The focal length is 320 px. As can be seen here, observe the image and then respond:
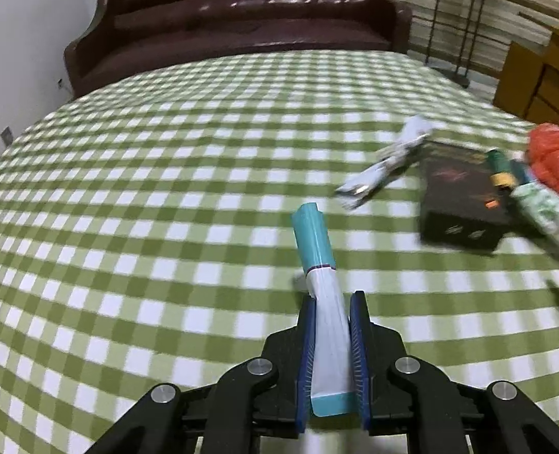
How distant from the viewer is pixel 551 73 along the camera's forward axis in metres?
0.941

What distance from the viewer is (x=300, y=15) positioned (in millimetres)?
1586

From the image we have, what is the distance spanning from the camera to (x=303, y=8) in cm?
155.9

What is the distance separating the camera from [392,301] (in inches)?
6.24

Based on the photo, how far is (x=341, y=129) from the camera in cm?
27.3

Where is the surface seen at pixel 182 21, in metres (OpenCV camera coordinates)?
(-0.642, -1.223, 1.562)

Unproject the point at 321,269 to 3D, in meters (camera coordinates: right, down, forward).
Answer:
(0.017, 0.017, 0.126)

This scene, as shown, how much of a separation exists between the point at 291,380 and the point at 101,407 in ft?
0.404

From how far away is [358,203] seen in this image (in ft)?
0.685

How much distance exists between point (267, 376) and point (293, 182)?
16.9 centimetres

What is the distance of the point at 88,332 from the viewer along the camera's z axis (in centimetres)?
15.5

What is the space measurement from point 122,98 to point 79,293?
0.337 meters

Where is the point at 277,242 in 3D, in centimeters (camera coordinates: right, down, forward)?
(-0.1, 0.9, 19.1)

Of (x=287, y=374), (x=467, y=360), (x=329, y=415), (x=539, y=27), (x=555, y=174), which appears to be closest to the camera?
(x=287, y=374)

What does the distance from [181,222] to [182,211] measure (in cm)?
1.0

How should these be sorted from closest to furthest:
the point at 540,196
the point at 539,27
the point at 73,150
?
1. the point at 540,196
2. the point at 73,150
3. the point at 539,27

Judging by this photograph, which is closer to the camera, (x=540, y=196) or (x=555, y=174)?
(x=540, y=196)

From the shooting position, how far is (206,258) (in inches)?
7.31

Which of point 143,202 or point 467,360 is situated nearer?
point 467,360

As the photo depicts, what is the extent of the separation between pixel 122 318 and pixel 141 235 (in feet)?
0.200

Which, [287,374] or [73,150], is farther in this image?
[73,150]

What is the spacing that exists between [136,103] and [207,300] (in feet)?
1.023

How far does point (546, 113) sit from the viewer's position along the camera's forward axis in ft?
3.434
